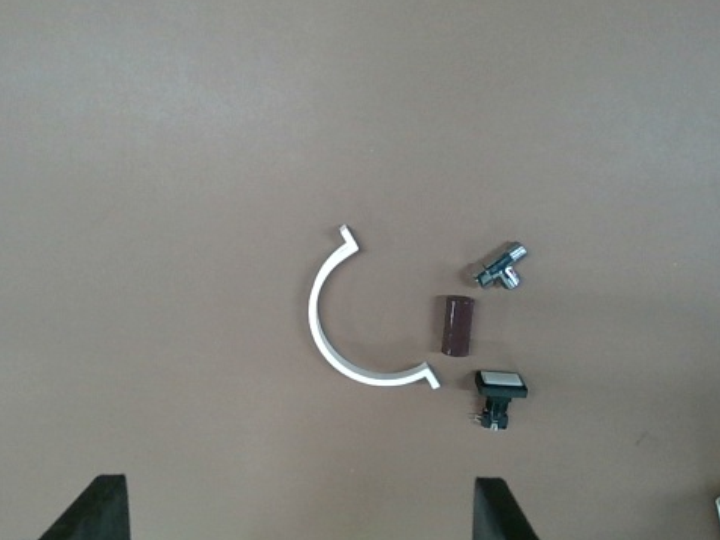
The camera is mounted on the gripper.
> From where this photo was taken, how far away is the spot at (424, 139)?
60.9 centimetres
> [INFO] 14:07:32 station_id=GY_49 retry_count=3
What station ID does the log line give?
Station ID GY_49
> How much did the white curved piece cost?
I can't tell the price of the white curved piece from a photo.
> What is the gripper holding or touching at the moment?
The gripper isn't holding or touching anything.
> does the short brown cylinder near (456, 325) sit further than 150 centimetres away from the lens
No
> Any idea how far the short brown cylinder near (456, 325) is from the spot at (12, 150)?
50.4 centimetres
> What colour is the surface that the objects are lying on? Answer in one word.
Brown
